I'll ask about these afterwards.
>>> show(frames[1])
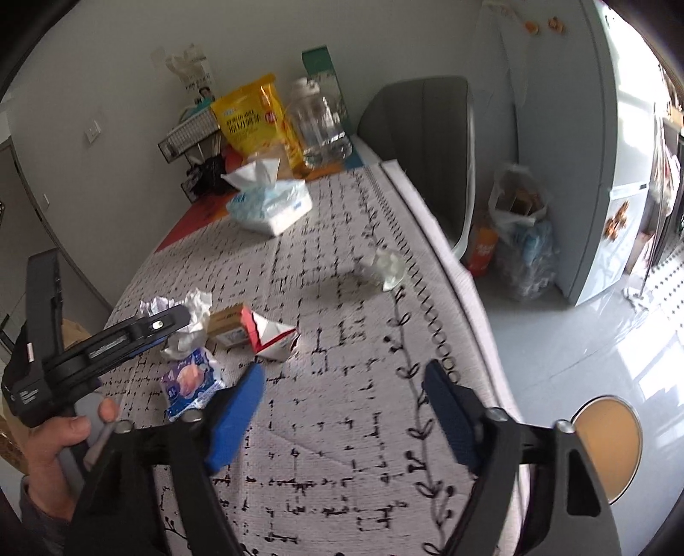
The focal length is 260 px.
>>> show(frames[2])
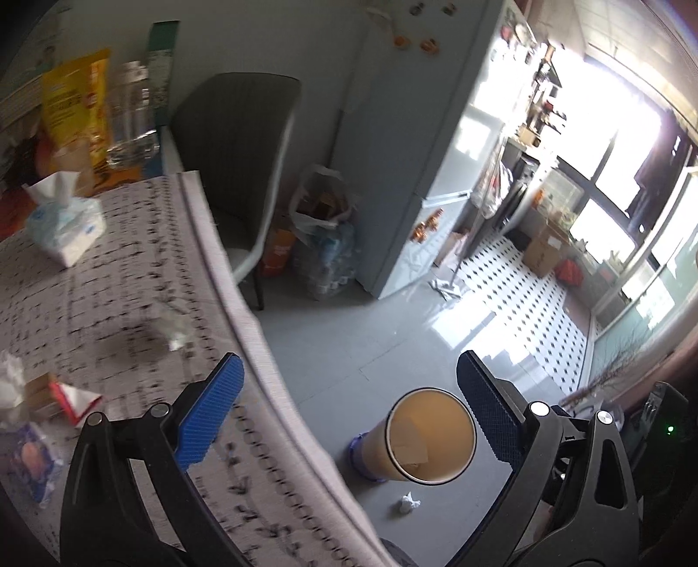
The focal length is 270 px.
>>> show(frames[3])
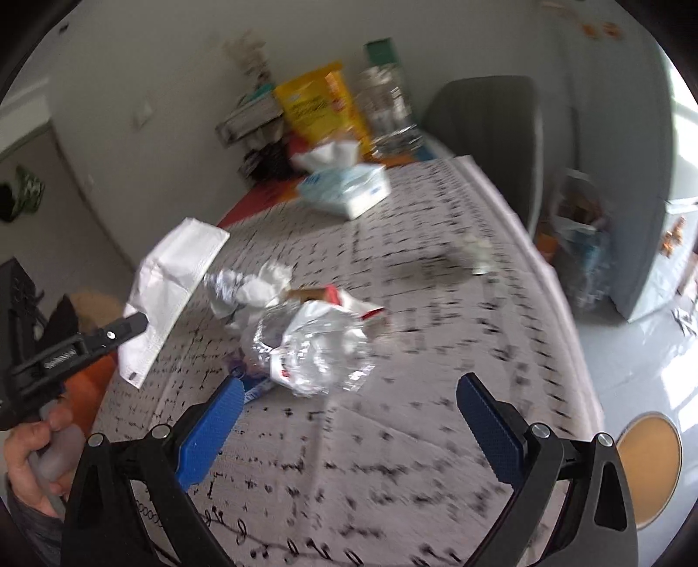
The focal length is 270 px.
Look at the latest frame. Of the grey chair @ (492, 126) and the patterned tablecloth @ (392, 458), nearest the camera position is the patterned tablecloth.
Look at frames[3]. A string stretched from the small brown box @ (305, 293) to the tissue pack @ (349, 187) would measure 7.9 inches.
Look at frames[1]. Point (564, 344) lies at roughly 29.5 inches from the camera.
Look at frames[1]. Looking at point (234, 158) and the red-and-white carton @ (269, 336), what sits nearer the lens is the red-and-white carton @ (269, 336).
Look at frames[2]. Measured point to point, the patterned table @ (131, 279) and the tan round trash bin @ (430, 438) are 31.0 inches apart.
